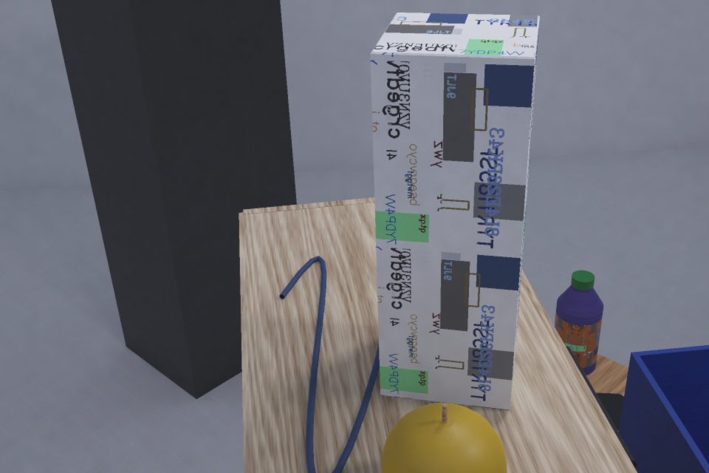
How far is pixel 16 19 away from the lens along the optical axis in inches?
136.14

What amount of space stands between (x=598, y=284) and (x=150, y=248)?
5.153 feet

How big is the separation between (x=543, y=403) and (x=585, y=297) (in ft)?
2.173

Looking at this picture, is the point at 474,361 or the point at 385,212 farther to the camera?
the point at 474,361

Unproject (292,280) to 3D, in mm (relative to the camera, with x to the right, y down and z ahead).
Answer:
(-45, 32, 614)

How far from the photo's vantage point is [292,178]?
2.512 metres

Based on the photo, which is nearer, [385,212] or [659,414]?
[385,212]

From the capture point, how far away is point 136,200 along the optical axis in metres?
2.297

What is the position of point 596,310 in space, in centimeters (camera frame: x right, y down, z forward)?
(32.4, 10.0, 113.0)

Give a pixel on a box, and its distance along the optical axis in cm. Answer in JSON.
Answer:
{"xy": [451, 201], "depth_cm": 43.1}

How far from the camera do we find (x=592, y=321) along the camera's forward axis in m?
1.133

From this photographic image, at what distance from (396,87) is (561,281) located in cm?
271.1

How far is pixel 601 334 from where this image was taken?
2732 mm

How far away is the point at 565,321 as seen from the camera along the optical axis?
45.01 inches

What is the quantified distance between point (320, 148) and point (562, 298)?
9.046 ft

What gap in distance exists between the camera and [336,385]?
0.517 m

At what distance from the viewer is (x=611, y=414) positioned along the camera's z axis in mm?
1097

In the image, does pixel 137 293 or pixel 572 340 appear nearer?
pixel 572 340
